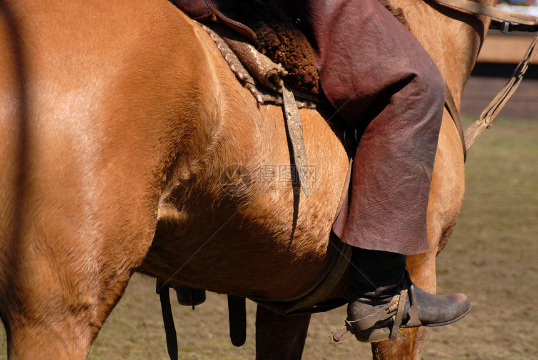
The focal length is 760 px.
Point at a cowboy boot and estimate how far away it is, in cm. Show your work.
Location: (393, 298)
Opposite edges: (351, 286), (461, 317)
Apparent size = √((461 - 351)² + (317 - 286)²) = 114 px
Actual size ≈ 27.0 cm
Distance from the camera = focal length · actual size / apparent size = 760 · 27.0 / 114 = 180.0 cm
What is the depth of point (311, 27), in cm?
167.2
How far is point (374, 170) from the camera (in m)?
1.689
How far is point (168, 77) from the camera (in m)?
1.381
